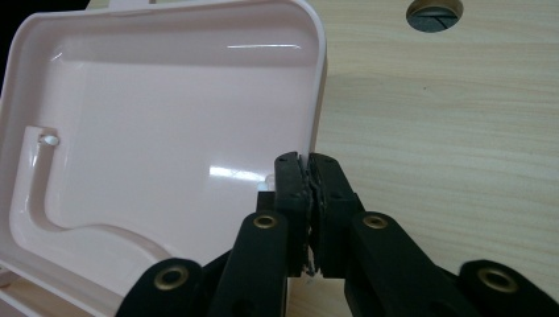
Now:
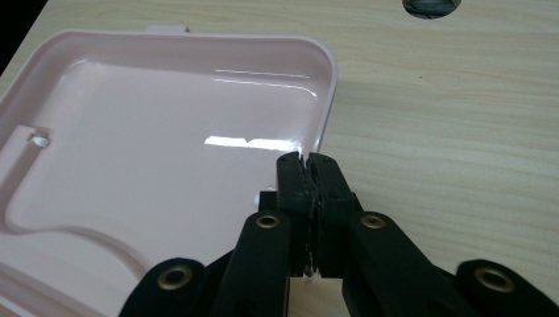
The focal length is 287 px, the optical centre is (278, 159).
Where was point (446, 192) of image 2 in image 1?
[450, 196]
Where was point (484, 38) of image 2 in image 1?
[485, 50]
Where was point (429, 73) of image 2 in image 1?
[432, 84]
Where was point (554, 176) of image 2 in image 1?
[554, 180]
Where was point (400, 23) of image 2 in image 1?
[404, 36]
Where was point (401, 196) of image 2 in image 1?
[408, 200]
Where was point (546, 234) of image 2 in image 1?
[547, 235]
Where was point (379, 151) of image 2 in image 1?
[386, 159]
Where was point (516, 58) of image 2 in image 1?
[515, 68]
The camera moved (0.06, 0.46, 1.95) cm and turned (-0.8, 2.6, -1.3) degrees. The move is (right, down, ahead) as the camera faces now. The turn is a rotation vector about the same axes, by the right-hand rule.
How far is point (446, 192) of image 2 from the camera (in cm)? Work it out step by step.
In image 1: (450, 196)
Lens distortion: small
With the camera's turn undone = (450, 196) rotated by (0.8, -2.6, 1.3) degrees = (432, 195)
Parallax in x = 432 - 446 = -14 px
Pixels from centre = 432 - 278 = 154 px
Depth = (focal length × move right - pixels from centre × move ahead) / parallax = (287 × 0.06 - 154 × 1.95) / (-14) = (17.22 - 300.3) / (-14) = -283.08 / (-14) = 20.2 cm
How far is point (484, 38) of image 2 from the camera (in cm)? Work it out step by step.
In image 1: (485, 50)
Lens distortion: small
With the camera's turn undone = (485, 50) rotated by (0.8, -2.6, 1.3) degrees = (469, 53)
Parallax in x = 469 - 484 = -15 px
Pixels from centre = 469 - 278 = 191 px
Depth = (focal length × move right - pixels from centre × move ahead) / parallax = (287 × 0.06 - 191 × 1.95) / (-15) = (17.22 - 372.45) / (-15) = -355.23 / (-15) = 23.7 cm
